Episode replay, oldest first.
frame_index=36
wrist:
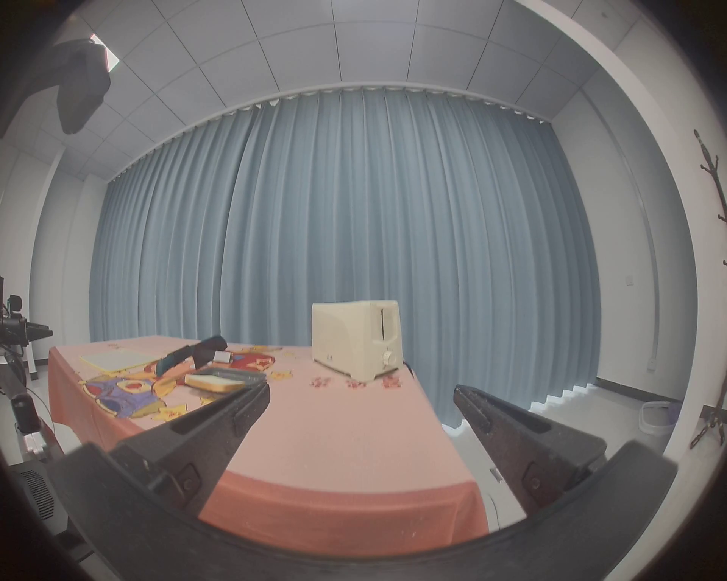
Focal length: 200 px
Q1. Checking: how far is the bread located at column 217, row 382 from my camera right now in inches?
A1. 10.6 inches

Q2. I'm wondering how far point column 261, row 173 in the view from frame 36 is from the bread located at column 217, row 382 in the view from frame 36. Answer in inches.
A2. 61.2 inches

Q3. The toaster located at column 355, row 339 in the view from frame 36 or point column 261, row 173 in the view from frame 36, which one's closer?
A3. the toaster located at column 355, row 339 in the view from frame 36

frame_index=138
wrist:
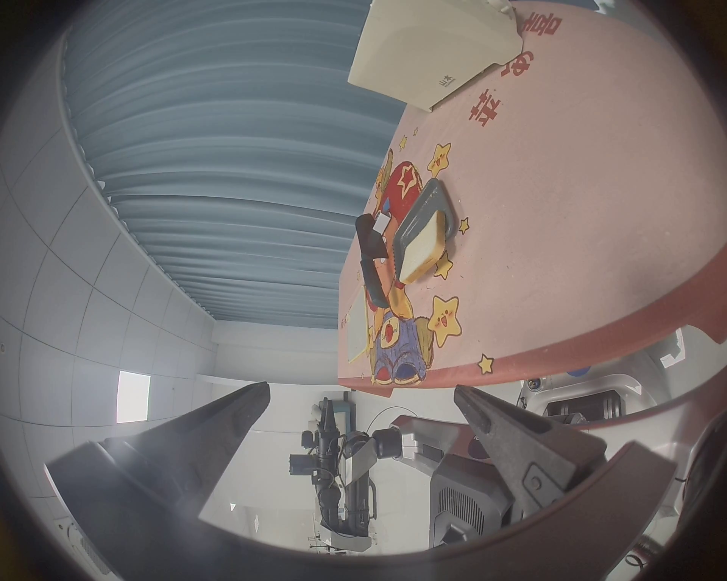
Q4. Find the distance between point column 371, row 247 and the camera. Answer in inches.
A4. 16.9 inches

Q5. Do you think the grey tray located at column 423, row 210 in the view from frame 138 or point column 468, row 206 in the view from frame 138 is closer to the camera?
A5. point column 468, row 206 in the view from frame 138

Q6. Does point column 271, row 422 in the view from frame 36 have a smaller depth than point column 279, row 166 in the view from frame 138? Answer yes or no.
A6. yes

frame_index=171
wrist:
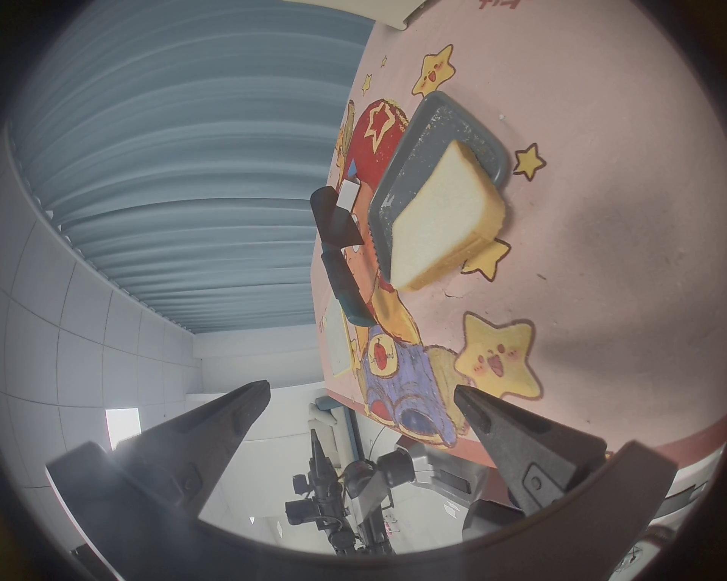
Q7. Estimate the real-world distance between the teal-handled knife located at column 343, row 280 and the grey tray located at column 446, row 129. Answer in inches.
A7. 7.1 inches

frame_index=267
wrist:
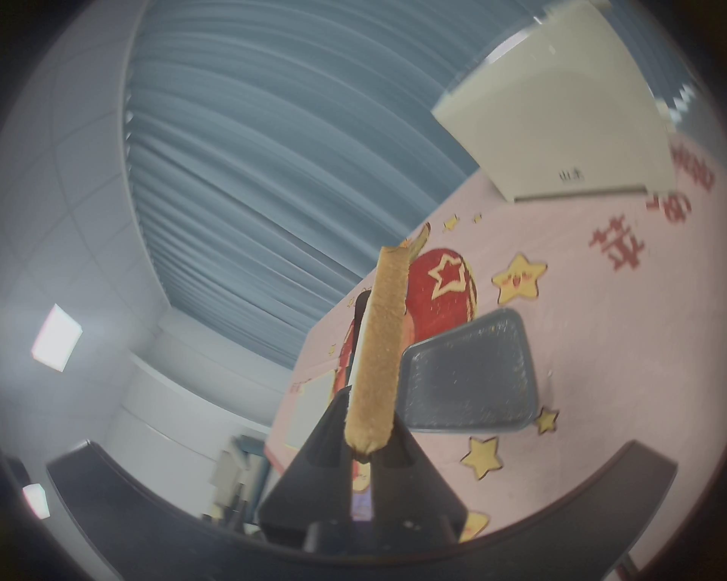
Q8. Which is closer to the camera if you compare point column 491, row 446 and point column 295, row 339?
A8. point column 491, row 446

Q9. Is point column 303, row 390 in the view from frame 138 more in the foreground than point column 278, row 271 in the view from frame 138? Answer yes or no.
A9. no

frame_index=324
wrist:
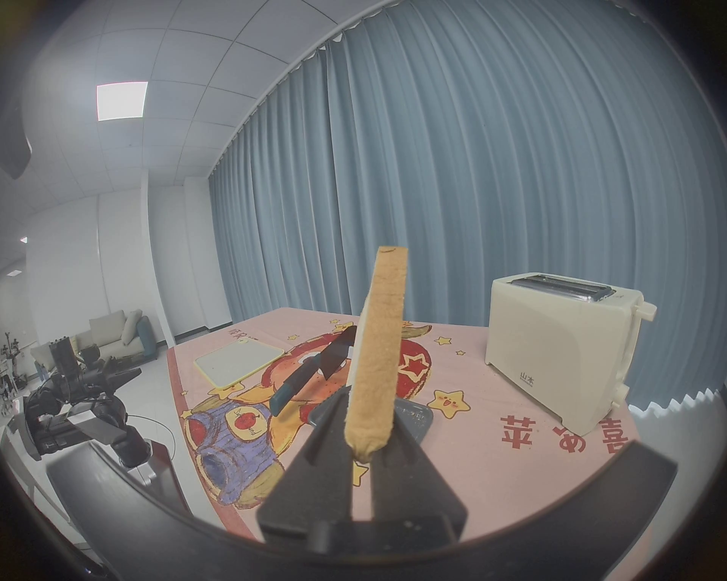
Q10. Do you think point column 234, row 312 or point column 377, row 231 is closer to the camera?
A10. point column 377, row 231

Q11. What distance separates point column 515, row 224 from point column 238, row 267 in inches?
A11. 120.2 inches

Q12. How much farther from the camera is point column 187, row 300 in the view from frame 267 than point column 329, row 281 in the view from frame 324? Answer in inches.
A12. 36.4 inches

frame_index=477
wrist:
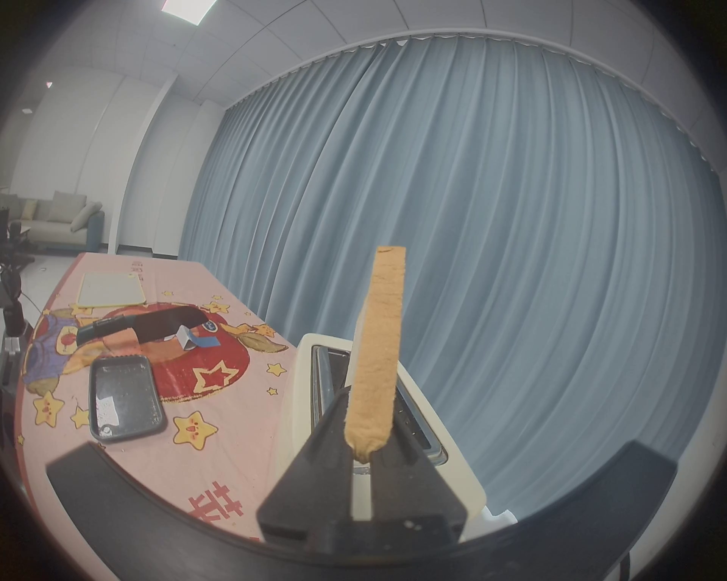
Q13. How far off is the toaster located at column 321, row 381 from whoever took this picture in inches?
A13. 6.4 inches

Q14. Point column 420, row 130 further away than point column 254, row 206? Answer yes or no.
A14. no

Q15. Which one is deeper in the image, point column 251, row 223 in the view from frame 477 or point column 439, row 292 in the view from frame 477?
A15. point column 251, row 223 in the view from frame 477

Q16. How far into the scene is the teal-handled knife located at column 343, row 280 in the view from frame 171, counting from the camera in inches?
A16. 9.1 inches

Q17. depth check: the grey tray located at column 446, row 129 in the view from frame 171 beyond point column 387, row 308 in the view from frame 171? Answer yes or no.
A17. no

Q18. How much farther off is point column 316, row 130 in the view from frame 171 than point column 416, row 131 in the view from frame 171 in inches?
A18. 24.0 inches

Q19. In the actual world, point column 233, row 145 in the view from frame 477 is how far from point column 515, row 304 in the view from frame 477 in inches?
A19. 123.8 inches

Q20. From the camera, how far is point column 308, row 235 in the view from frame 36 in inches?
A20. 48.9 inches

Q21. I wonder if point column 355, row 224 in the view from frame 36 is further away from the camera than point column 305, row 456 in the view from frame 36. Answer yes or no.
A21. yes

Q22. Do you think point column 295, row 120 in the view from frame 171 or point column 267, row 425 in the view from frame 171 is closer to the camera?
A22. point column 295, row 120 in the view from frame 171

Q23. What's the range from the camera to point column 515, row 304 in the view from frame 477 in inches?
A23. 26.3 inches

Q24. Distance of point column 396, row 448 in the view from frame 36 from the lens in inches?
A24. 7.5 inches

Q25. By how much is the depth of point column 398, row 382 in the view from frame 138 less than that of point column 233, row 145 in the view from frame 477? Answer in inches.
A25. 59.2 inches

